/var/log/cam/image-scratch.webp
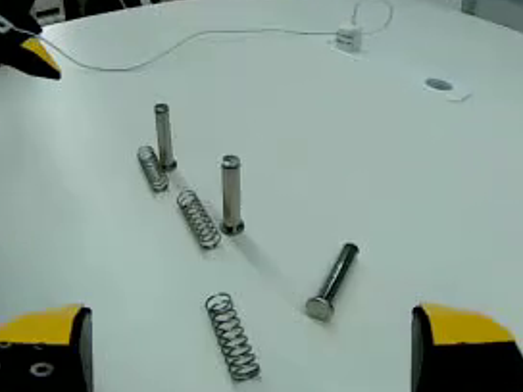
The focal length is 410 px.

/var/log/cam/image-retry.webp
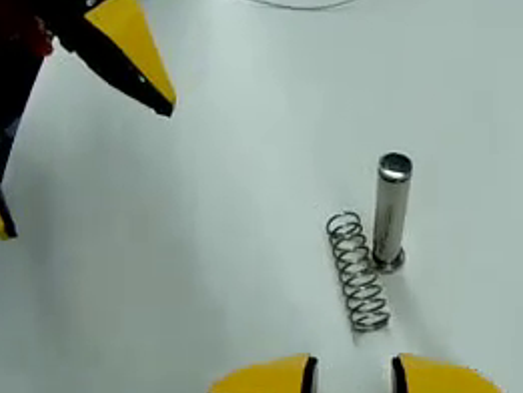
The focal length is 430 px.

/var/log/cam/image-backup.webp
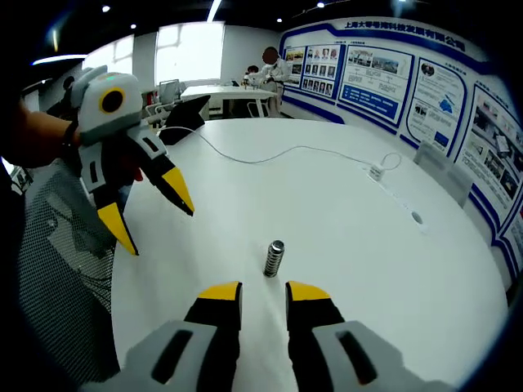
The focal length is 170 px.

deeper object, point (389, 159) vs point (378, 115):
point (378, 115)
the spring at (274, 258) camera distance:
16.2 centimeters
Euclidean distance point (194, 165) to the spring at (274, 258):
28.6 centimeters
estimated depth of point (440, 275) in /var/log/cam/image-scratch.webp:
25.0 centimeters
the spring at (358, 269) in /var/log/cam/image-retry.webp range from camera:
17.2 centimeters
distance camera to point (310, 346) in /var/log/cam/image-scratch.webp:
21.3 centimeters
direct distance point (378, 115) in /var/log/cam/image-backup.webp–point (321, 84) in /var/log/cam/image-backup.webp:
136.1 centimeters
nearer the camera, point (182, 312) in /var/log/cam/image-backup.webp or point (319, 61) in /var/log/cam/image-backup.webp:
point (182, 312) in /var/log/cam/image-backup.webp
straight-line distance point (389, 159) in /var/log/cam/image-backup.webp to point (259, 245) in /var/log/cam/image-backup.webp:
69.3 centimeters
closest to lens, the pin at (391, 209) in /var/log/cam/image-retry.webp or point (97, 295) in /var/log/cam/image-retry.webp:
the pin at (391, 209) in /var/log/cam/image-retry.webp
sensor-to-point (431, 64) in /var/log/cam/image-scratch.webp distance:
57.1 centimeters
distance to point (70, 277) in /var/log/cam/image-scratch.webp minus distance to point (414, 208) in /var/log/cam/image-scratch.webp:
-6.5 centimeters
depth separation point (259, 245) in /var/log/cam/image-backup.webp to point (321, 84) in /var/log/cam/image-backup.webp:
228.1 centimeters
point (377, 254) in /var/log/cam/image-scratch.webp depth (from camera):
26.7 centimeters
